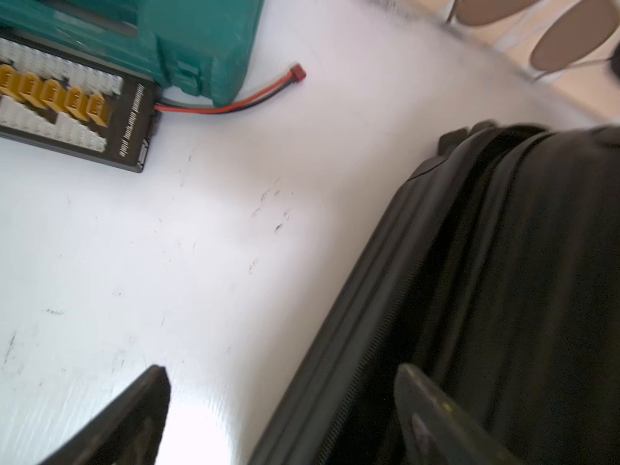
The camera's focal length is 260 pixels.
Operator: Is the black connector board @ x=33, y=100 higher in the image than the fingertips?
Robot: yes
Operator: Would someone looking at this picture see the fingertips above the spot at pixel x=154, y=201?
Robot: no
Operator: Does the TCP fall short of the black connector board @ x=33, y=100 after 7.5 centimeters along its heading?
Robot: yes
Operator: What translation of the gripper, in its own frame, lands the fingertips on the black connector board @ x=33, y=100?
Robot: 17.7 centimeters to the left; 8.2 centimeters up; 14.2 centimeters forward
